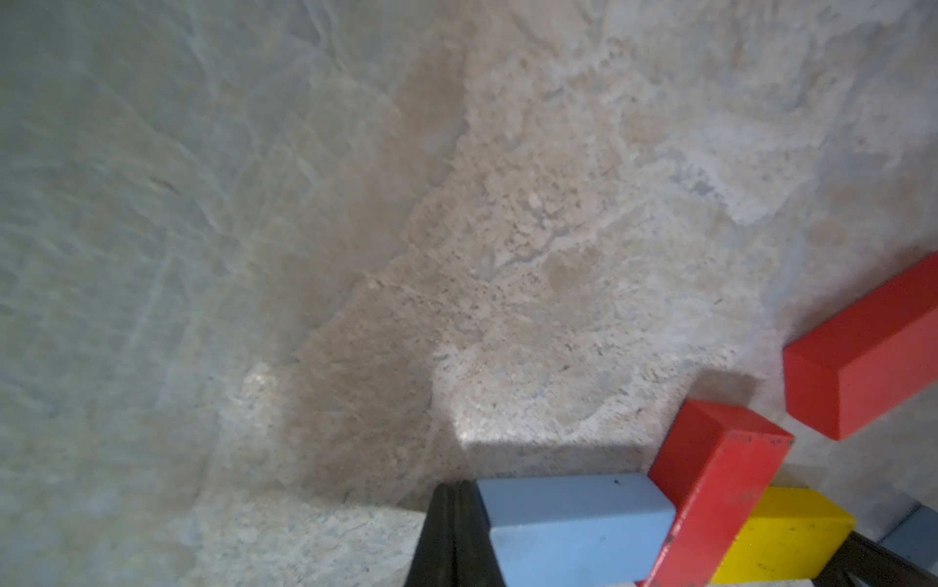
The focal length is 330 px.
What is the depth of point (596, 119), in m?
0.068
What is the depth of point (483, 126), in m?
0.064
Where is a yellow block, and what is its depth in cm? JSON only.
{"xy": [796, 529], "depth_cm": 11.5}
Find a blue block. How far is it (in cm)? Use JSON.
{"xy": [578, 530], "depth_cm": 8.9}
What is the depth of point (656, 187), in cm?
7.5
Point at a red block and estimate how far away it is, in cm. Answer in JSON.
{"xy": [724, 449], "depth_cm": 9.2}
